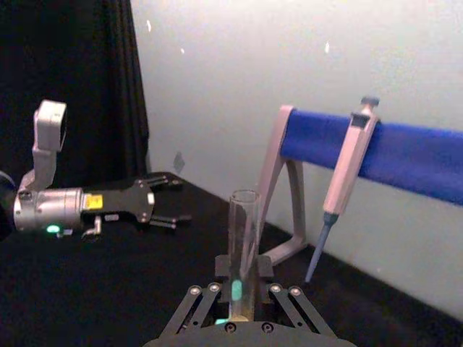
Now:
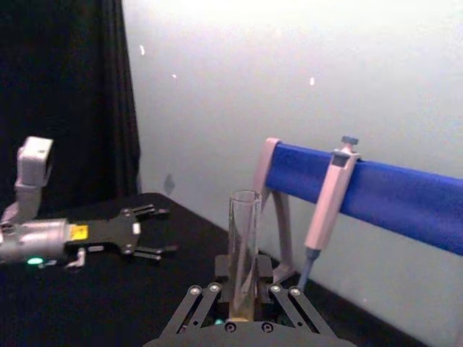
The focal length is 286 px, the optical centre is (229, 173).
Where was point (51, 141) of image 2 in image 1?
[65, 105]
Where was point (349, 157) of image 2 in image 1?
[369, 118]
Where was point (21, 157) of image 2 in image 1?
[37, 121]
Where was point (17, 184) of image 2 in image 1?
[34, 149]
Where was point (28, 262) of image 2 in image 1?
[47, 230]
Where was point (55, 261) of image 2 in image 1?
[71, 230]
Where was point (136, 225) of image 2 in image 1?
[150, 196]
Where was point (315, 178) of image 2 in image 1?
[332, 144]
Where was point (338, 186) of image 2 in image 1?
[357, 148]
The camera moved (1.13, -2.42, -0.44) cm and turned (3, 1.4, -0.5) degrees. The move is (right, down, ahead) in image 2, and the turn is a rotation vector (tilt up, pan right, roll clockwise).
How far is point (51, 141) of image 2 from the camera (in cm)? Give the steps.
Match in image 1: (65, 105)
Lens distortion: small
Corrected for the turn = (65, 105) rotated by (-3, -1.4, 0.5) degrees = (58, 118)
Parallax in y = 118 - 141 = -23 px
Pixels from centre = 118 - 173 = -55 px
Depth = (focal length * move down - pixels from centre * move ahead) / parallax = (286 * (-2.42) - (-55) * (-0.44)) / (-23) = (-692.12 - 24.2) / (-23) = -716.32 / (-23) = 31.1 cm
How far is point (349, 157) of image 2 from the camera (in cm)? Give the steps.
Match in image 1: (369, 118)
Lens distortion: small
Corrected for the turn = (369, 118) rotated by (-3, -1.4, 0.5) degrees = (360, 135)
Parallax in y = 135 - 157 = -22 px
Pixels from centre = 135 - 173 = -38 px
Depth = (focal length * move down - pixels from centre * move ahead) / parallax = (286 * (-2.42) - (-38) * (-0.44)) / (-22) = (-692.12 - 16.72) / (-22) = -708.84 / (-22) = 32.2 cm
